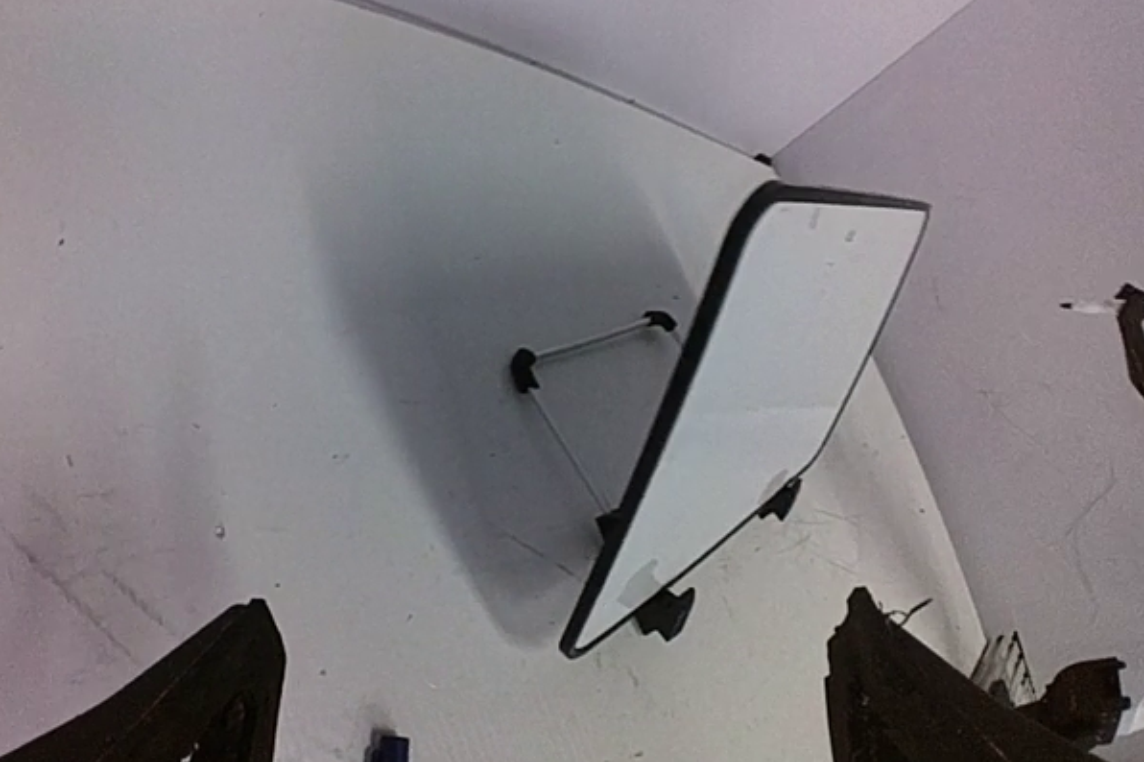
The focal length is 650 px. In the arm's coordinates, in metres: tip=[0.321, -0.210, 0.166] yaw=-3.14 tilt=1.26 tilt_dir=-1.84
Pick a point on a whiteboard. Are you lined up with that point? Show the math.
Whiteboard: pixel (810, 267)
Going straight down, the gripper lands at: (264, 697)
Gap right in the image ~ 0.108 m
Gap up in the image ~ 0.142 m
Image right, in the arm's axes = (cos(yaw), sin(yaw)) = (cos(-3.14), sin(-3.14)) = (-1.000, -0.002)
Image up, in the arm's axes = (-sin(yaw), cos(yaw)) = (0.002, -1.000)
Move = gap right * image right + gap up * image up = 0.108 * (-1.000, -0.002) + 0.142 * (0.002, -1.000) = (-0.108, -0.142) m
New position = tip + move = (0.321, -0.210) + (-0.108, -0.142) = (0.213, -0.352) m
Length of the move = sqrt((-0.108)**2 + (-0.142)**2) = 0.178 m
Lined up (within 0.02 m)? 0.178 >= 0.02, so no
